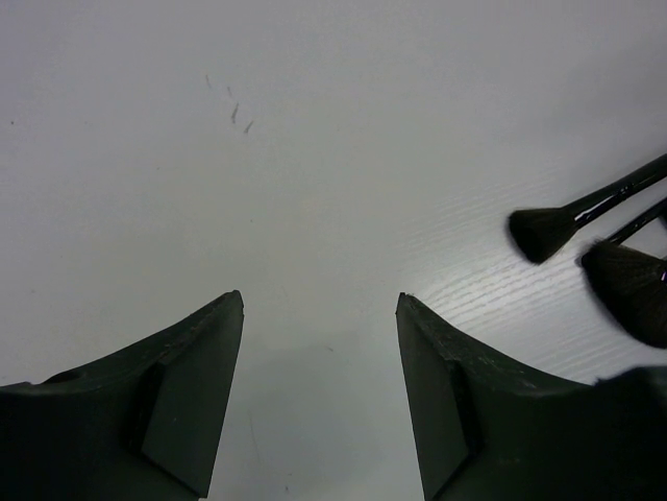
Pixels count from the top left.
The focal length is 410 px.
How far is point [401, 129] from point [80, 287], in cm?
~26.8 cm
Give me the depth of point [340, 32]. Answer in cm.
~32.9 cm
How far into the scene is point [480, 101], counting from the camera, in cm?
~30.6 cm
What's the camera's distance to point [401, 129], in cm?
~30.7 cm
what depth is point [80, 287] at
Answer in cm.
~30.4 cm
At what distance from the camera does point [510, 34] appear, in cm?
~31.5 cm
